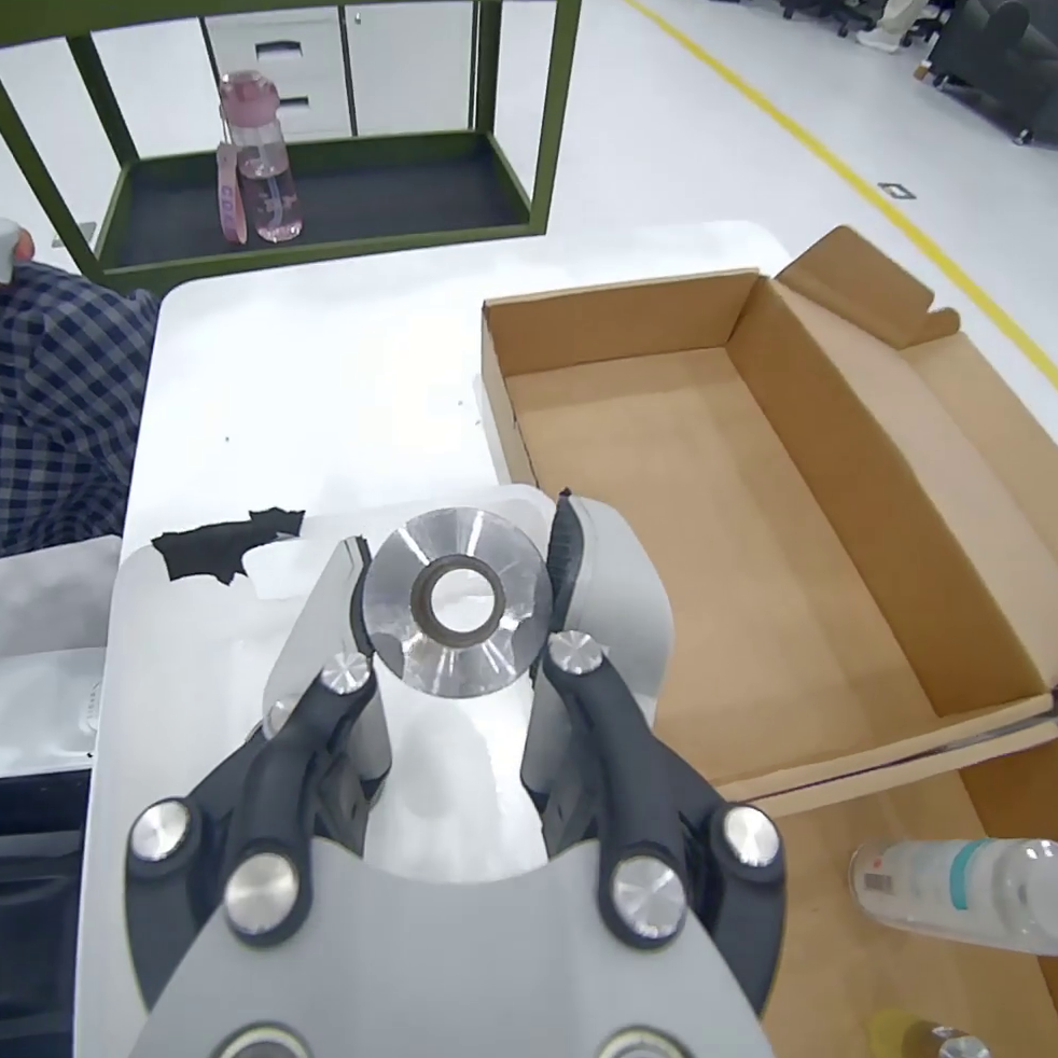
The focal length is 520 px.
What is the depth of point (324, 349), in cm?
42.6
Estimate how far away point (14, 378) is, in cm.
42.3
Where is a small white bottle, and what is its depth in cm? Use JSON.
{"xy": [914, 879], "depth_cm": 20.0}
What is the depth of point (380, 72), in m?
1.562
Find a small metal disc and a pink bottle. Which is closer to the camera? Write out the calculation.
Small metal disc: at (469, 657), depth ≈ 10.7 cm
Pink bottle: at (249, 97), depth ≈ 67.5 cm
Compare the depths: 10.7 < 67.5
Answer: small metal disc
